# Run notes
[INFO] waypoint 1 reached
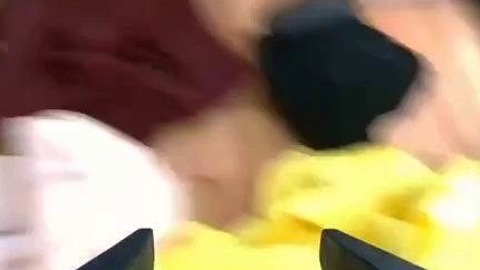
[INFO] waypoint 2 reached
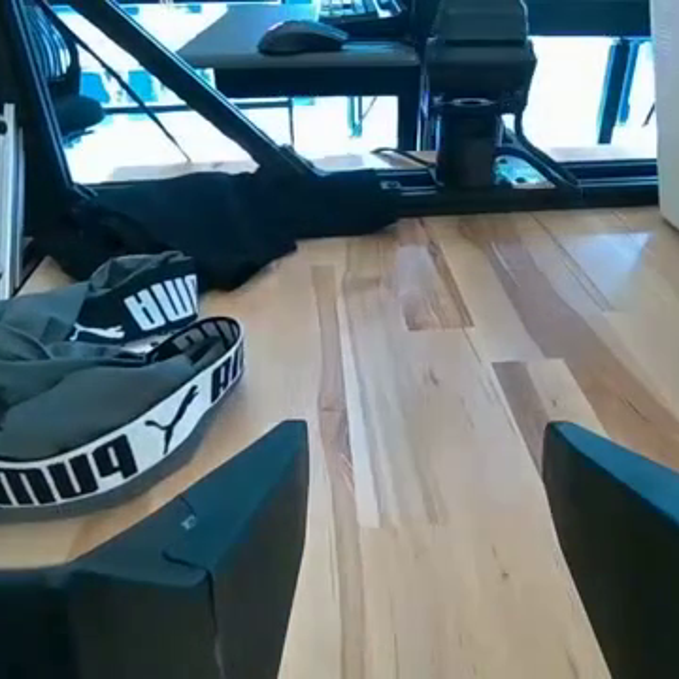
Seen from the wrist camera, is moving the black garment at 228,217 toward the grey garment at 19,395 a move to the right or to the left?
Left
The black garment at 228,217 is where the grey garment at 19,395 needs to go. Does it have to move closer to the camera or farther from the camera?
Farther
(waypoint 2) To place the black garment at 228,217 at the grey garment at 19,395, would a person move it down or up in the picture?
Down
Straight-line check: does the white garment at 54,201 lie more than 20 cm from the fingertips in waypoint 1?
No
